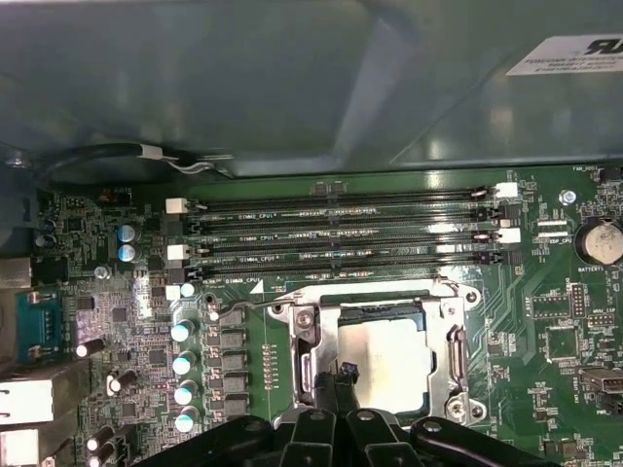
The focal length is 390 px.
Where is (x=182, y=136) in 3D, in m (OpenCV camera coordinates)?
(-0.044, -0.036, 0.134)

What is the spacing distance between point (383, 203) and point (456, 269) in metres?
0.048

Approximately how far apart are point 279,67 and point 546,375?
0.194 m

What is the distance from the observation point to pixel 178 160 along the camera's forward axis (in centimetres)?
15.7

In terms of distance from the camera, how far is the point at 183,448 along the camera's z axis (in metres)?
0.092

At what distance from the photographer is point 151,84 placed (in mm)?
92

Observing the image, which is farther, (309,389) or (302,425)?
(309,389)

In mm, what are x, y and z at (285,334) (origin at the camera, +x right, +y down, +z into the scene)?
(-12, 46, 186)

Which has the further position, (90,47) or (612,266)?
(612,266)

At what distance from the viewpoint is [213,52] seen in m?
0.079

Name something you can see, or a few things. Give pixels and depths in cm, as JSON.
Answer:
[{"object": "cpu", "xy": [389, 357], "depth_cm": 17.9}, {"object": "metal-framed socket", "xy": [454, 343], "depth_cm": 18.2}]

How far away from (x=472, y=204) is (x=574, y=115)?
0.070 metres

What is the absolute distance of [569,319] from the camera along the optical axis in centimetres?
19.1

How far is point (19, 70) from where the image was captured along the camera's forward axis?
8.2 cm

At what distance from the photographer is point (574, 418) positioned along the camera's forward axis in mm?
190

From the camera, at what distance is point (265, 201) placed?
0.186 meters

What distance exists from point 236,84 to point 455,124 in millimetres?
72

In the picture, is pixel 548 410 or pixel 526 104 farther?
pixel 548 410
